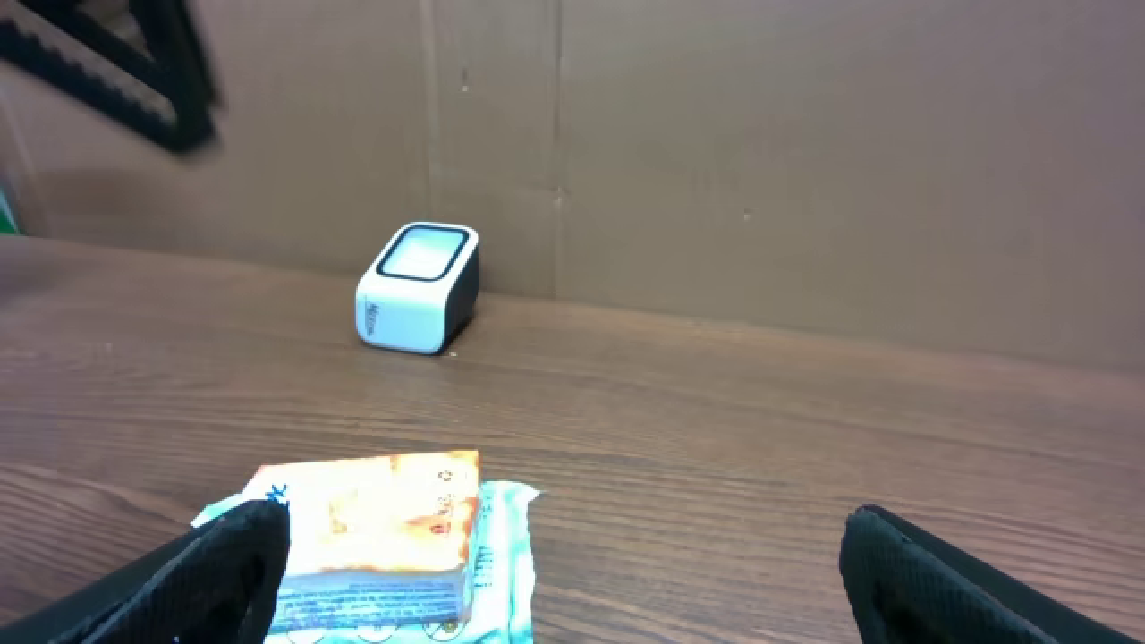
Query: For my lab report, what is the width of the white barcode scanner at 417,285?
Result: Approximately 10.9 cm
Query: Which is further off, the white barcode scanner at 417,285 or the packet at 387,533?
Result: The white barcode scanner
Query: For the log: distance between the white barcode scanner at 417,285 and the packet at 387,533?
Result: Approximately 37.9 cm
